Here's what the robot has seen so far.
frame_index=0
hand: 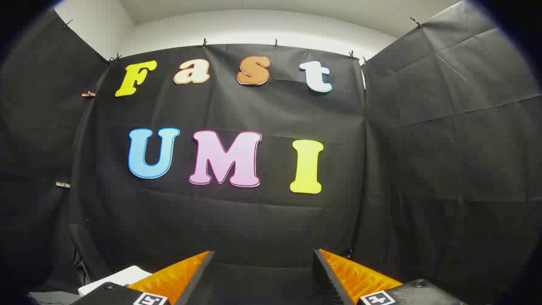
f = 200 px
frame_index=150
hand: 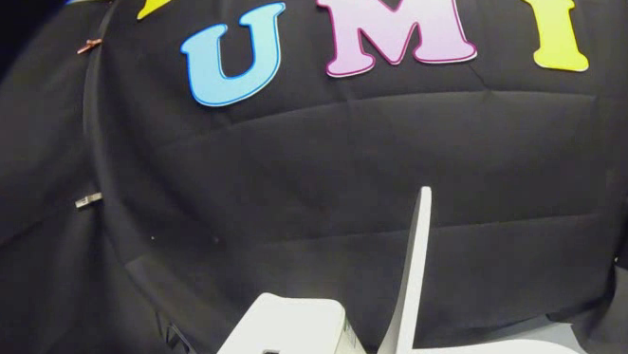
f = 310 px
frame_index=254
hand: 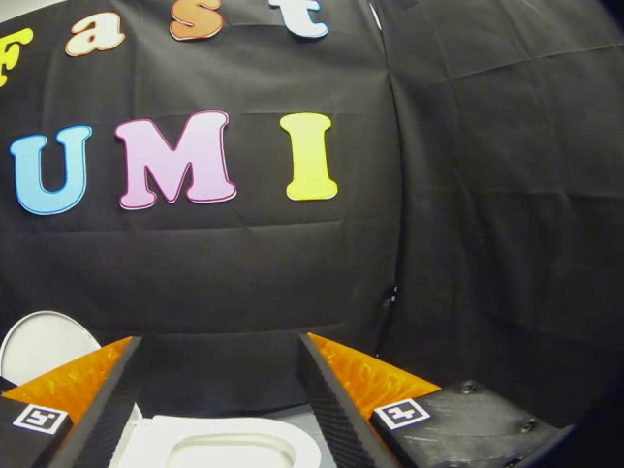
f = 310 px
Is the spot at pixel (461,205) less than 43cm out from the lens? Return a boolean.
false

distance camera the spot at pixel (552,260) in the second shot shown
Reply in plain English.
Roughly 70.4cm from the viewpoint.

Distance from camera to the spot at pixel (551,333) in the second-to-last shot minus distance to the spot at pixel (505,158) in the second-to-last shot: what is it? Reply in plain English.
Around 15.1cm deeper.

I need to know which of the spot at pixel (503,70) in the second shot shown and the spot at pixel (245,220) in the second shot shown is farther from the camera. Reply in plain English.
The spot at pixel (245,220) in the second shot shown is further away.

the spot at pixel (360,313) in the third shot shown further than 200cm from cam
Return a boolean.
false

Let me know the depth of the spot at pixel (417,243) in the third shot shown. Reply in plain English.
Estimated at 102.8cm.

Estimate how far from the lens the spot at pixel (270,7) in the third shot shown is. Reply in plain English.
The depth is 87.2cm.

